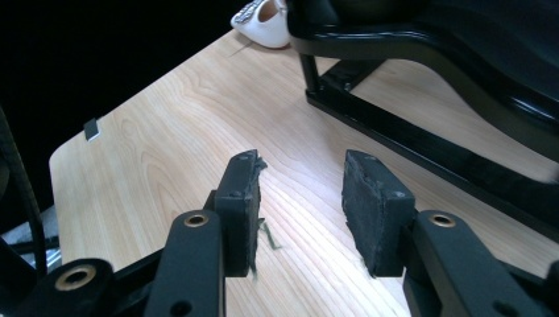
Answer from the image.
Question: More than 20 cm between the camera and the white shoe at <264, 20>?
Answer: yes

Question: Using depth, how far is the white shoe at <264, 20> from the surface at <534, 118>? Give it in cm.
Answer: Best guess: 37.1 cm.

Question: Give me the range from the camera to the surface at <534, 118>. Give it in cm.
Answer: About 13.0 cm.

Question: What is the direct line distance between the surface at <310, 296> and the surface at <251, 247>? Give it in cm.
Answer: About 15.6 cm.

Question: I want to know how far the surface at <310, 296> is from the camera. Give it in cm.
Answer: The camera is 21.1 cm from the surface at <310, 296>.

Question: Please compare the surface at <251, 247> and the surface at <434, 83> and say which is nearer to the camera.
Answer: That's the surface at <251, 247>.

Question: Compared with the surface at <199, 53>, is the surface at <543, 101> closer to the camera?
Answer: yes

Question: Depth estimate for the surface at <166, 165>, please. Give it in cm.
Answer: Roughly 34.3 cm.

